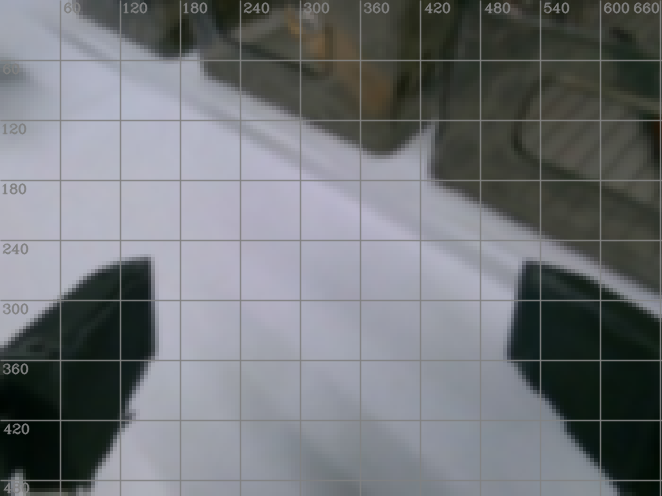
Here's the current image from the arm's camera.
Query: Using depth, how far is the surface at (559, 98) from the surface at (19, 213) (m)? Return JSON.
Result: {"estimate_m": 0.282}
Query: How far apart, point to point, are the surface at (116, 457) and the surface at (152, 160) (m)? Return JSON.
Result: {"estimate_m": 0.150}
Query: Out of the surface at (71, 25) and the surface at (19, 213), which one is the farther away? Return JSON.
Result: {"estimate": "surface at (71, 25)"}
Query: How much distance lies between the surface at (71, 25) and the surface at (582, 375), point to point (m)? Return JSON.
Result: {"estimate_m": 0.432}
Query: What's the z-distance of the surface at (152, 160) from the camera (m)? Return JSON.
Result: {"estimate_m": 0.229}
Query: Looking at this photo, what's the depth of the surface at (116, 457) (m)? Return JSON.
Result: {"estimate_m": 0.133}
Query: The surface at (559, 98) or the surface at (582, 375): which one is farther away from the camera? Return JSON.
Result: {"estimate": "surface at (559, 98)"}
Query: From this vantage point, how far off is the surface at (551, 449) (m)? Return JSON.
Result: {"estimate_m": 0.133}
